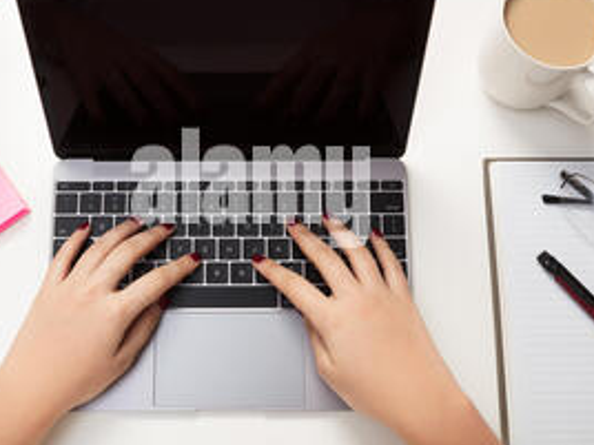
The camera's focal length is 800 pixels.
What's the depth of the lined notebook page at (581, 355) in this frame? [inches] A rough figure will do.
About 24 in.
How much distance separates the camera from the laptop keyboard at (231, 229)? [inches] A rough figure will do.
Looks like 24 in.
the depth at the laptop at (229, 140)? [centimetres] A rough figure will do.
That's 61 cm.
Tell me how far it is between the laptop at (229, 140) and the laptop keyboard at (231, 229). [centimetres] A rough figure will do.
It's about 7 cm.
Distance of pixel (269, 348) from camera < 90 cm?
yes
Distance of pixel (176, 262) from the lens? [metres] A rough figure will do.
The depth is 0.61 m.
